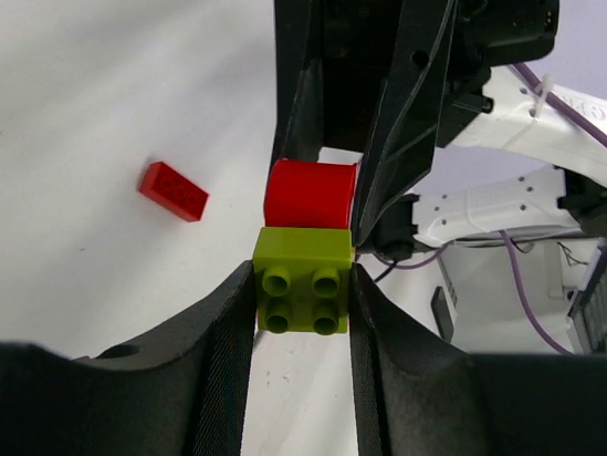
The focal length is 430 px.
Checking: how far is the red brick seen at 310,194 from my camera right now?
a: 3.4 inches
b: 6.1 inches
c: 1.9 inches
b
How far away from the viewer does point 377,266 sit?
a: 31.7 inches
b: 14.4 inches
a
What's the camera depth reading for point 104,278?
a: 9.6 inches
b: 22.8 inches
c: 14.8 inches
c
Guess how far the lime green brick seen at 303,281 is from the lens.
a: 11.2 inches
b: 23.2 inches
c: 5.4 inches
c
Which of point 339,59 or point 424,47 is the shorter distance from the camera?
a: point 424,47
b: point 339,59
a
whats closer to the camera point 449,259 or point 58,219
a: point 58,219
b: point 449,259
a
What depth does the camera see point 65,268 at?
a: 13.7 inches
b: 7.4 inches
c: 2.2 inches
d: 4.0 inches
a
How far off is point 377,266 from point 65,268?
a: 15.4 inches
b: 22.1 inches
b
